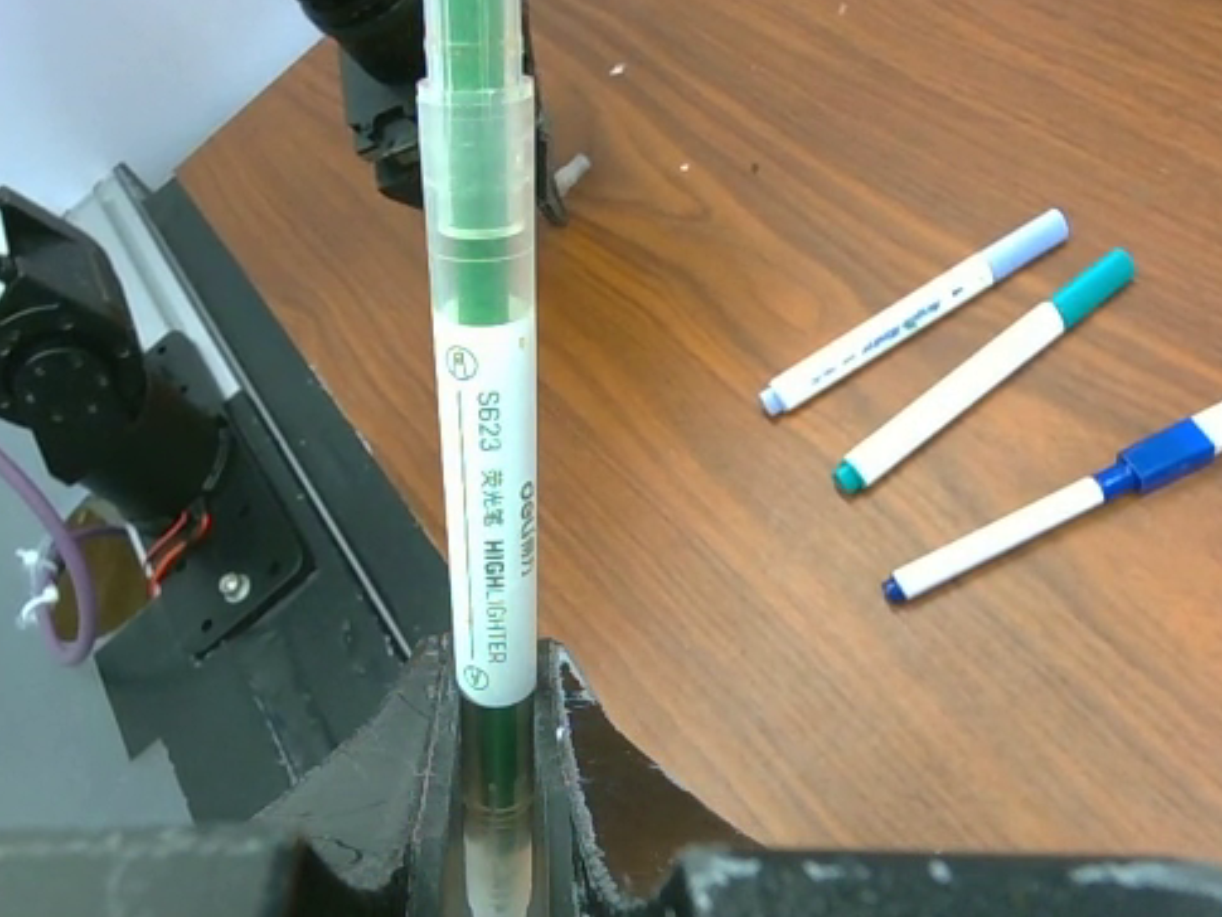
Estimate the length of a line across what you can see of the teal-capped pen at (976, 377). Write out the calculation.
True span: about 12.3 cm
Edge pixels: (837, 487), (1128, 258)
Span in pixels = sqrt((1128 - 837)^2 + (487 - 258)^2) = 370 px
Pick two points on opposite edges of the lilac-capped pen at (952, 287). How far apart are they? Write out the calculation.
True span: about 12.2 cm
Edge pixels: (765, 405), (1064, 218)
Span in pixels = sqrt((1064 - 765)^2 + (405 - 218)^2) = 353 px
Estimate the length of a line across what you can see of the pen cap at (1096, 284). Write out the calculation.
True span: about 3.0 cm
Edge pixels: (1058, 314), (1130, 259)
Span in pixels = sqrt((1130 - 1058)^2 + (314 - 259)^2) = 91 px
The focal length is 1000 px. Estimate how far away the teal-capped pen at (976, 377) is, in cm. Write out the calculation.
Depth = focal length * true span / span in pixels = 1000 * 12.3 / 370 = 33.2 cm
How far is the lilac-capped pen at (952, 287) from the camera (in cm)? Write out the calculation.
Depth = focal length * true span / span in pixels = 1000 * 12.2 / 353 = 34.6 cm
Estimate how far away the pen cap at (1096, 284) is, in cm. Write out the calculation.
Depth = focal length * true span / span in pixels = 1000 * 3.0 / 91 = 33.0 cm
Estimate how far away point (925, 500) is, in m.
0.337
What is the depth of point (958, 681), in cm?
30.7
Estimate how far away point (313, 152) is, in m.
0.583
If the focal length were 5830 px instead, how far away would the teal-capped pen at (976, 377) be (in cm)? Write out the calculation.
Depth = focal length * true span / span in pixels = 5830 * 12.3 / 370 = 193.8 cm
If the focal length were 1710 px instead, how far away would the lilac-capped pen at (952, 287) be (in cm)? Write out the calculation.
Depth = focal length * true span / span in pixels = 1710 * 12.2 / 353 = 59.1 cm
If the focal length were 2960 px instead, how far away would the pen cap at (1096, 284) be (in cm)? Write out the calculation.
Depth = focal length * true span / span in pixels = 2960 * 3.0 / 91 = 97.6 cm
